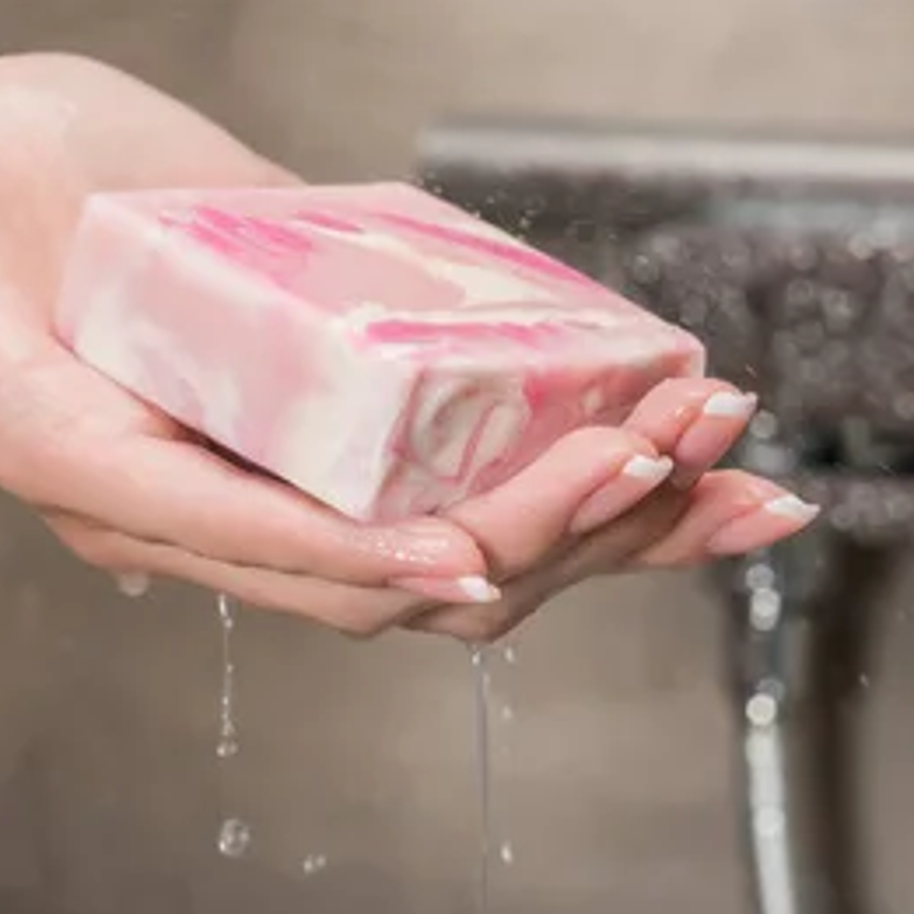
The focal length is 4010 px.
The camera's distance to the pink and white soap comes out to 54.6 centimeters.
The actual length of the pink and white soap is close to 9.0 centimeters.
